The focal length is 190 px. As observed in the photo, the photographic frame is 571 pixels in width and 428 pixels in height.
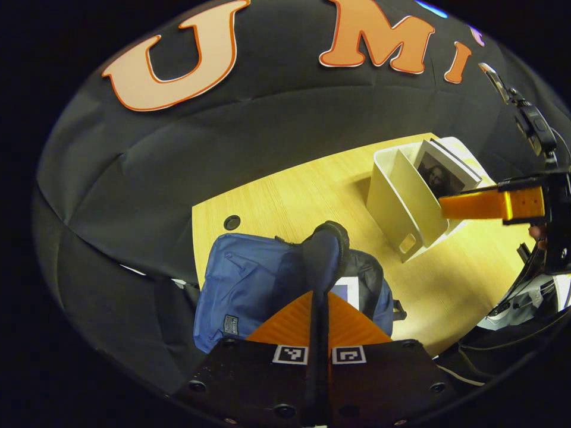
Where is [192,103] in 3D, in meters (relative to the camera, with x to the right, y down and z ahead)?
(-0.225, -0.282, 0.329)

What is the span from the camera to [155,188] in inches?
19.15

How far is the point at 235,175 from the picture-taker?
60.7cm

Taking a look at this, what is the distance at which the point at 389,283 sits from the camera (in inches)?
14.82

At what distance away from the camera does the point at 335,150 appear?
2.116 ft

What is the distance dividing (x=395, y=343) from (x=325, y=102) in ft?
1.823

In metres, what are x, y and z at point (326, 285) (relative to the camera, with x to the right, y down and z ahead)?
(0.032, 0.065, 0.140)

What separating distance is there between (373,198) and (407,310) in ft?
1.120

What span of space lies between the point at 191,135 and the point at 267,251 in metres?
0.379

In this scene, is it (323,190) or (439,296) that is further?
(323,190)

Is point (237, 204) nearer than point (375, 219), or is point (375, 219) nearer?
point (375, 219)

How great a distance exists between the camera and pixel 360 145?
2.120 feet

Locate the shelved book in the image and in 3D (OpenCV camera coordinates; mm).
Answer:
[443,172], at (339, -108, 301)

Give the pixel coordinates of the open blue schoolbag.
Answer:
(244, 282)

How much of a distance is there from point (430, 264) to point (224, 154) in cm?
66.6

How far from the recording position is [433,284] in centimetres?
34.0

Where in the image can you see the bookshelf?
(405, 202)

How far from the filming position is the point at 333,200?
561mm

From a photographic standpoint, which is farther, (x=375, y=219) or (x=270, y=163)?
(x=270, y=163)

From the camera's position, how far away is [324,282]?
142 mm
